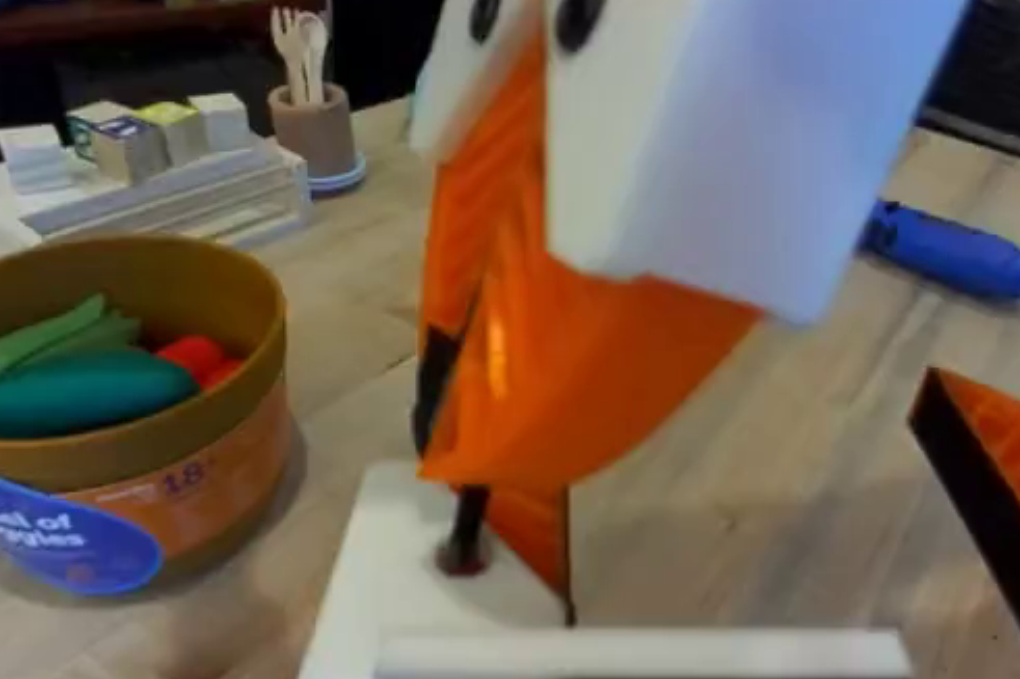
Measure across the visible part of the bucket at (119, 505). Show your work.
Actual span ≈ 15.3 cm
Edge pixels: (88, 241), (101, 592)
Apparent span = √((101 - 88)² + (592 - 241)²) = 351 px
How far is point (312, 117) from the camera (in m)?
0.564
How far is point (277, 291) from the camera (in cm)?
31.9
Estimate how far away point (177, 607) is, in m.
0.307
